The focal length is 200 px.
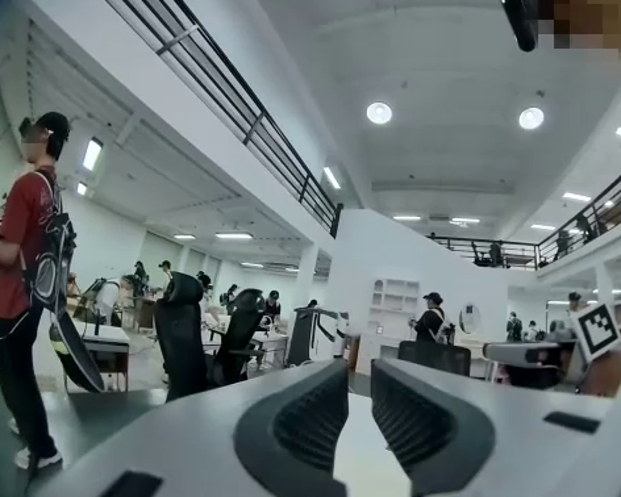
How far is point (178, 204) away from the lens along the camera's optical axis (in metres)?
4.025

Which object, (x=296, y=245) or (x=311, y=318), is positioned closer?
(x=311, y=318)

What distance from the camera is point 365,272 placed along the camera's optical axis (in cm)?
416.4

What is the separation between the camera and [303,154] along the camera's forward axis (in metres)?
4.031

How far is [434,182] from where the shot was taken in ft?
18.303

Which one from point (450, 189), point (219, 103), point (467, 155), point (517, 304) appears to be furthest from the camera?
point (450, 189)

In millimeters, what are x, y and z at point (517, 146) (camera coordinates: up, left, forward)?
(2842, -5134, 3061)

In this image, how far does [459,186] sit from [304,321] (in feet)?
20.984

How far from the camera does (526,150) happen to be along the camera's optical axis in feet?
9.754

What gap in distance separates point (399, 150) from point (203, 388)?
20.829 ft

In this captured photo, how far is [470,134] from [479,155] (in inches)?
31.49

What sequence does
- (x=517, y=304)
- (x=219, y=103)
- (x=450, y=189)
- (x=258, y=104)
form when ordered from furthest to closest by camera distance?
(x=450, y=189), (x=517, y=304), (x=258, y=104), (x=219, y=103)

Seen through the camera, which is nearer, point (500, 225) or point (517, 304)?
point (517, 304)

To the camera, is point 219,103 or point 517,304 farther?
point 517,304

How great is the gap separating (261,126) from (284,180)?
3.279ft

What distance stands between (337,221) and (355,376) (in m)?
3.596

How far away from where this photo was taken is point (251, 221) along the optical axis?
170.32 inches

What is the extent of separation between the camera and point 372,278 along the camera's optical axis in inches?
158.61

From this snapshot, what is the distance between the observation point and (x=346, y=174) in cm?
546.6

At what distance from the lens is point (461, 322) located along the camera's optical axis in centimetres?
285.0

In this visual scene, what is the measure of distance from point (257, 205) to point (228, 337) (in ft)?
7.062

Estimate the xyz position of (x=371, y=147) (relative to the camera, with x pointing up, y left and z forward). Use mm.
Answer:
(3028, -1700, 5337)

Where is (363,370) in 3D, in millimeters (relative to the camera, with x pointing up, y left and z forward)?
(-2232, -892, 3129)
